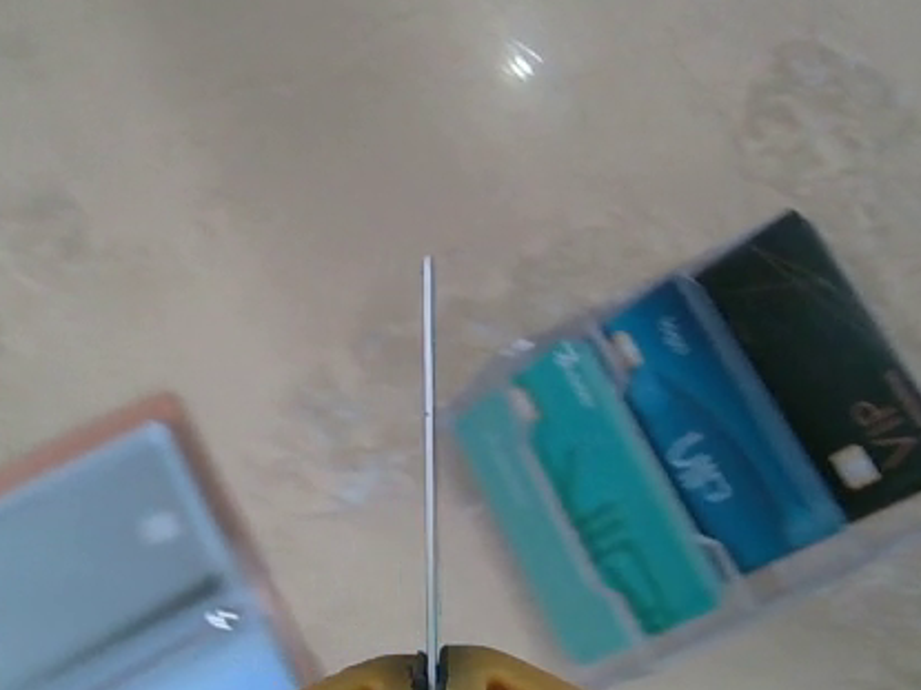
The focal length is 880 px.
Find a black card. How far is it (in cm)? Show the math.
Pixel: (864, 422)
Opposite edges: (745, 241), (910, 493)
Span in pixels = sqrt((910 - 745)^2 + (493 - 241)^2) = 301 px
True span: about 8.7 cm
Distance from the camera = focal length * true span / span in pixels = 880 * 8.7 / 301 = 25.4 cm
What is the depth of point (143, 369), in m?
0.309
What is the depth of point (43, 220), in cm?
32.6
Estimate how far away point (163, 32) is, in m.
0.359
